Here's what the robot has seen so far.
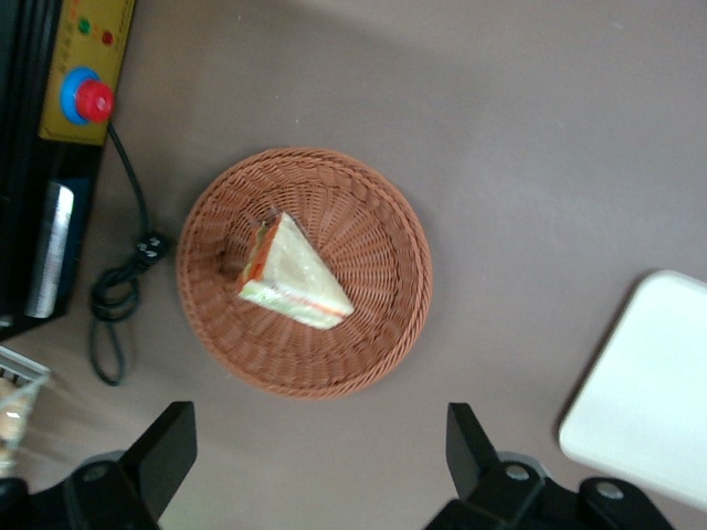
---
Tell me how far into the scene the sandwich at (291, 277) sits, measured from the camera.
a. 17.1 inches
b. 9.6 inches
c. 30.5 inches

a

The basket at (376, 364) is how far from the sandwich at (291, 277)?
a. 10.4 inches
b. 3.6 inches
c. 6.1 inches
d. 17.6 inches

c

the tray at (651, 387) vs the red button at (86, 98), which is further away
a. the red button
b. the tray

b

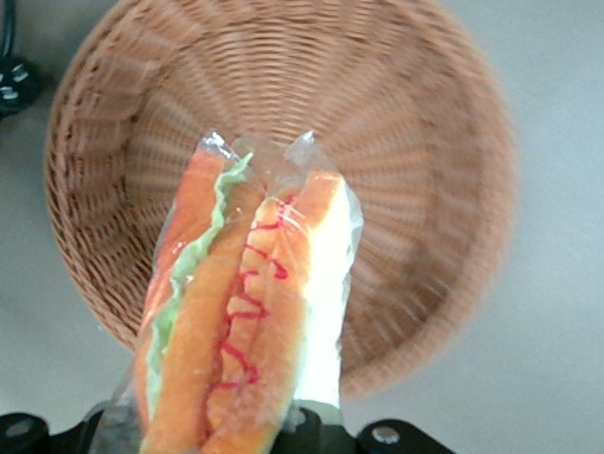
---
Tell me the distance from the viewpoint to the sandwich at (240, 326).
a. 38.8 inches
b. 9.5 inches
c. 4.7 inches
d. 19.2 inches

c

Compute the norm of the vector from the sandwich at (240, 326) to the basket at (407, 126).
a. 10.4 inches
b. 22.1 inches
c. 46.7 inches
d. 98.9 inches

a

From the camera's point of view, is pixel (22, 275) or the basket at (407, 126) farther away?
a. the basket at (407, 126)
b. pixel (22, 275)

b

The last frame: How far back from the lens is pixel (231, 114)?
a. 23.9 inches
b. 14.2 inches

b

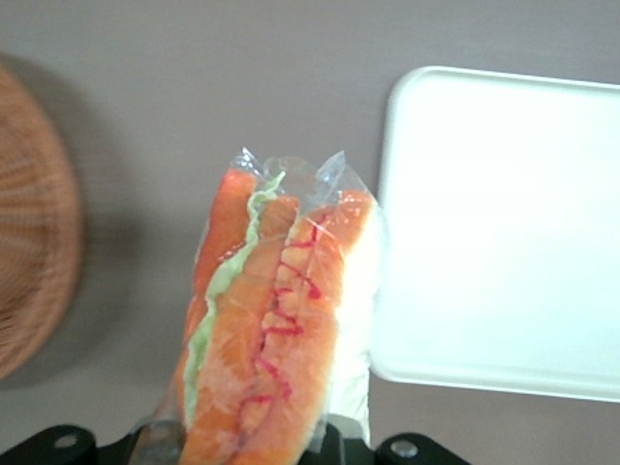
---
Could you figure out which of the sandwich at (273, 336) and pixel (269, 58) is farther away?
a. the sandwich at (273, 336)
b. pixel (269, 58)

b

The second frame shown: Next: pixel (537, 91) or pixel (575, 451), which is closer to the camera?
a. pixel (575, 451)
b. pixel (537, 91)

b

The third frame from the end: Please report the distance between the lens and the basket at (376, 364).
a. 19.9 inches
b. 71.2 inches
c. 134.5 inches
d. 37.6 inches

a

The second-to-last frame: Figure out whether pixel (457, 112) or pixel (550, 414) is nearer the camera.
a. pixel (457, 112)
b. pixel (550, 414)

a

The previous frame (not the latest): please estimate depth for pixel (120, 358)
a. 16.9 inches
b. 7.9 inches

a

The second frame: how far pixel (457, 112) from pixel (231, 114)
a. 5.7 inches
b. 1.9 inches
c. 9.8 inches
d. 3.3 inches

a

